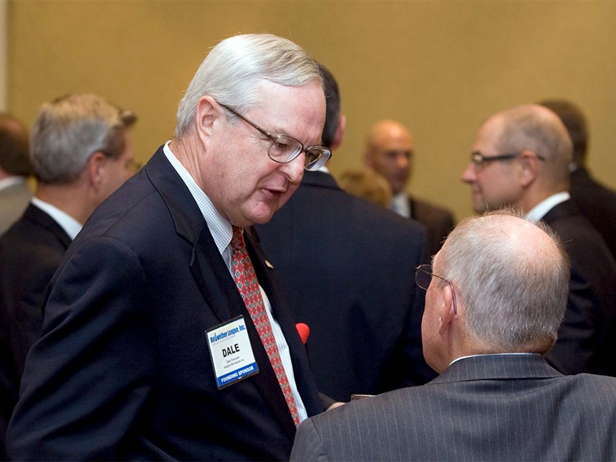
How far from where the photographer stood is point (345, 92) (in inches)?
239

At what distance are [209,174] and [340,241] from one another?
3.05 ft

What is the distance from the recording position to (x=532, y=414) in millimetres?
1438

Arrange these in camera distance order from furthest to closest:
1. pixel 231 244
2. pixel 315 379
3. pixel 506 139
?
pixel 506 139 → pixel 315 379 → pixel 231 244

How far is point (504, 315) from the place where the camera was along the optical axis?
1.51 meters

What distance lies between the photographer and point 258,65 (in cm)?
161

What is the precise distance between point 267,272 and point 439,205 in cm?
437

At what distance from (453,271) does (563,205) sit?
1.68 metres

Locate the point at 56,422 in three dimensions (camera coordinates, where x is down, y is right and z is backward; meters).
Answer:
(0.34, -0.45, -1.46)

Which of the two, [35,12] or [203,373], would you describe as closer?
[203,373]

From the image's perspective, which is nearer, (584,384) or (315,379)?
(584,384)

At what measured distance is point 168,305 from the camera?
1.52m

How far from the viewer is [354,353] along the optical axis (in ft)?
8.15

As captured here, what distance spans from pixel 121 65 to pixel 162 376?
458 centimetres

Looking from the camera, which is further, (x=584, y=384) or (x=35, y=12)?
(x=35, y=12)

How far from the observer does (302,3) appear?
594 centimetres

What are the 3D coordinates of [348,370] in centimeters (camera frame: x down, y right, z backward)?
(42, 12, -247)

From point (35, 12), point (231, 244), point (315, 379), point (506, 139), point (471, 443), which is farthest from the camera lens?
point (35, 12)

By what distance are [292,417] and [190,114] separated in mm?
671

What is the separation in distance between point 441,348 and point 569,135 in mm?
2751

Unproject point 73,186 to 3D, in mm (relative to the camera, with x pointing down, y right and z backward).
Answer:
(-157, -826, -2894)

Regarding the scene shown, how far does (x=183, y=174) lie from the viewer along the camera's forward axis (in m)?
1.69

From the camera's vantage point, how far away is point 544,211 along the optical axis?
3139mm
